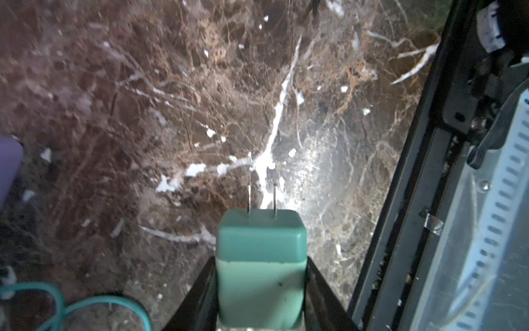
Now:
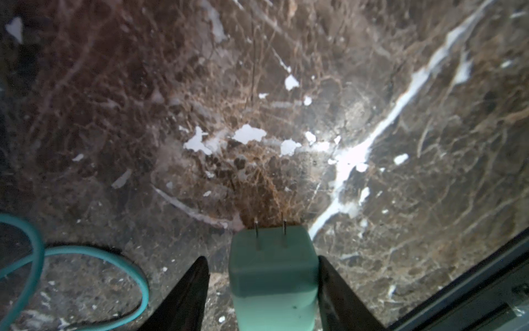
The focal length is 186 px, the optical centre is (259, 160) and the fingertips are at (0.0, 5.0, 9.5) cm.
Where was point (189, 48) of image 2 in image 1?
[148, 133]
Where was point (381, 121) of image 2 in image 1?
[270, 136]
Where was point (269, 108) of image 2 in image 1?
[202, 150]
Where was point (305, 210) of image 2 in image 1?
[248, 206]
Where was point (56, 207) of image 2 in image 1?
[70, 269]
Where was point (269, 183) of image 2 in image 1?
[218, 196]
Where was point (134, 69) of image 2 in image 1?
[118, 154]
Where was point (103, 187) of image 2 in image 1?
[104, 239]
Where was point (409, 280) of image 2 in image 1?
[346, 235]
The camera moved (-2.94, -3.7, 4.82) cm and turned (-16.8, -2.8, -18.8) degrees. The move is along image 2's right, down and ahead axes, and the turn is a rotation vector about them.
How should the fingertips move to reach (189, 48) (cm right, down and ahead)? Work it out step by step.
Same point in image 1: (148, 133)
Lens distortion: small, but non-square pixels can throw off triangulation
Depth by eye ≈ 7.6 cm
Right of the camera ≈ -2.9 cm
Down from the camera ≈ -4.3 cm
From the fingertips = (right, down, depth) - fingertips = (-2.9, -4.3, 7.6) - (0.0, 5.0, 9.5) = (-2.9, -9.3, -1.9) cm
Is that point where the fingertips would close? no
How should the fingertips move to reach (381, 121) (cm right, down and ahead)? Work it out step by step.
Same point in image 1: (270, 136)
Lens distortion: small
Without the rotation = (270, 136) rotated by (16.8, 2.8, 18.8) degrees = (298, 84)
Shift in x = 298 - 381 = -83 px
Pixels from centre = 298 - 259 = 39 px
Depth = (focal length × move right - pixels from centre × move ahead) / shift = (186 × (-2.94) - 39 × 4.82) / (-83) = (-546.84 - 187.98) / (-83) = -734.82 / (-83) = 8.9 cm
Right of the camera ≈ 5.8 cm
Down from the camera ≈ -1.7 cm
From the fingertips = (right, down, depth) - fingertips = (5.8, -1.7, 8.9) - (0.0, 5.0, 9.5) = (5.8, -6.7, -0.6) cm
Is that point where the fingertips would close? no
